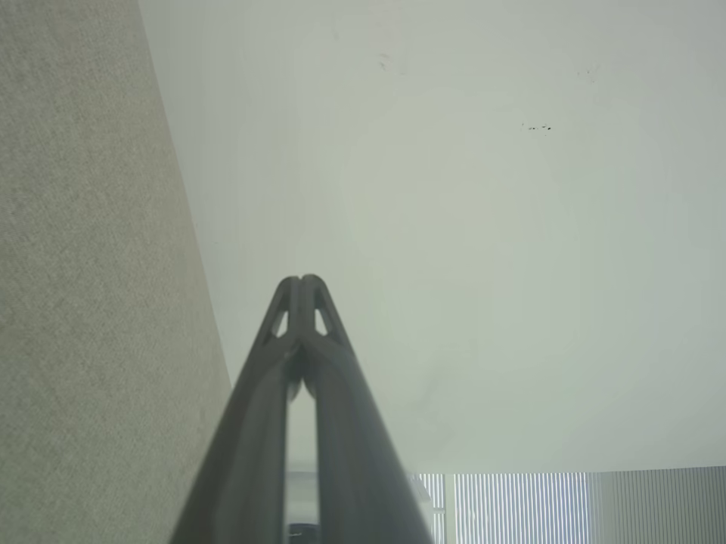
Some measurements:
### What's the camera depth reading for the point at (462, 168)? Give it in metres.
0.631 m.

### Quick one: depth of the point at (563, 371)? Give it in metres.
0.880 m.

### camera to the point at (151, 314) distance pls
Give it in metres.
0.265 m.

